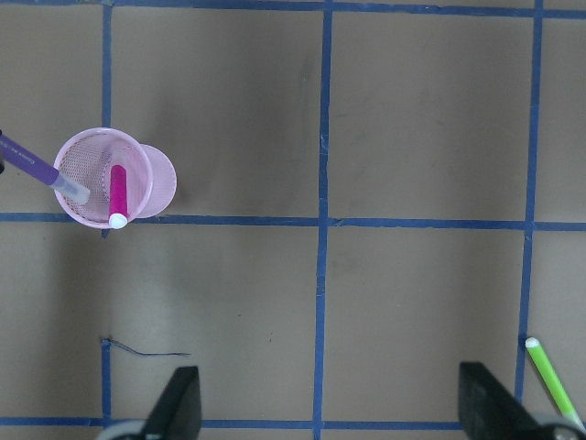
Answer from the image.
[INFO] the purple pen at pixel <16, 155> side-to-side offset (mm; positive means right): -219
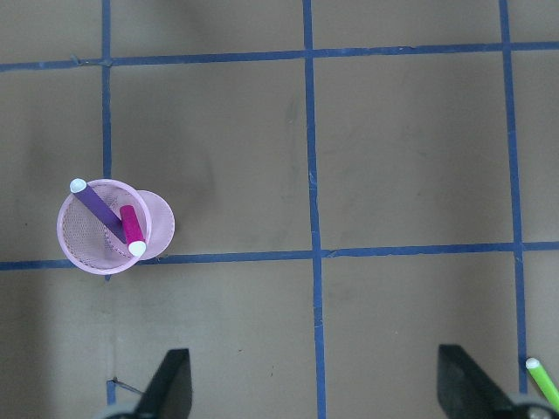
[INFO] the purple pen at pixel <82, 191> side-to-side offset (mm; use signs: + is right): -183
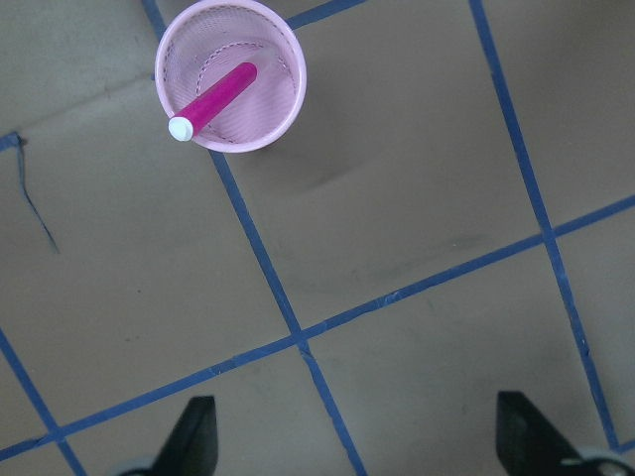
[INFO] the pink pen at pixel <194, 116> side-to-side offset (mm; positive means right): -86
